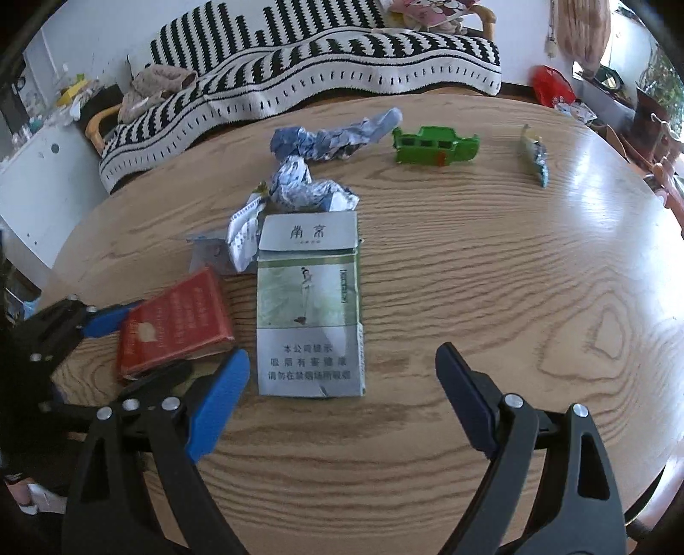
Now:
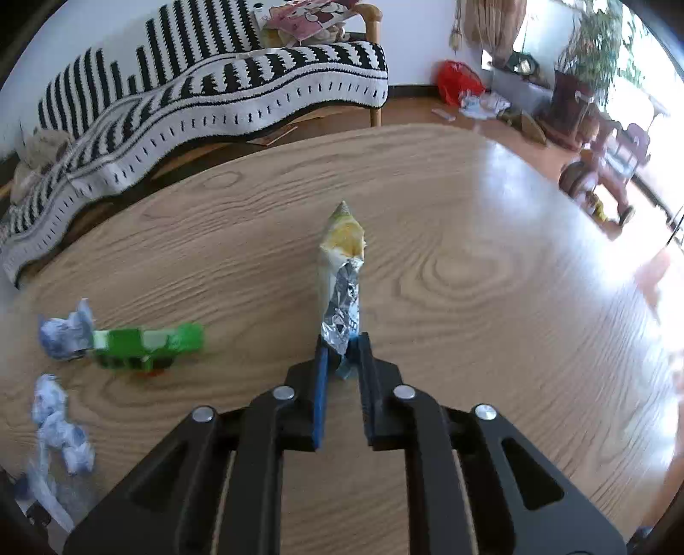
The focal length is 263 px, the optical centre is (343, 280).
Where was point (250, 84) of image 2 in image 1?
[394, 54]
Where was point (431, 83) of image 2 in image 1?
[528, 84]
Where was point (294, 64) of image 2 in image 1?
[429, 46]
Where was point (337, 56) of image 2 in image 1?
[463, 47]
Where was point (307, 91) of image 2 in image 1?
[439, 70]
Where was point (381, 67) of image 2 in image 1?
[496, 63]
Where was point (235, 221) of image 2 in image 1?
[459, 120]
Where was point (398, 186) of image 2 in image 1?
[541, 130]
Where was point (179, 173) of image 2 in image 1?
hidden
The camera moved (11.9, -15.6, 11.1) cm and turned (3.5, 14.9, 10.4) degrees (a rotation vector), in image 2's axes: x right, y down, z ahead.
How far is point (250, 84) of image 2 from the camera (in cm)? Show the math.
Match in image 1: (394, 54)
Lens distortion: too large to triangulate
Depth: about 51.5 cm
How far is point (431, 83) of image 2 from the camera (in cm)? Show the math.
Match in image 1: (528, 84)
Lens distortion: too large to triangulate
Depth: about 143.9 cm
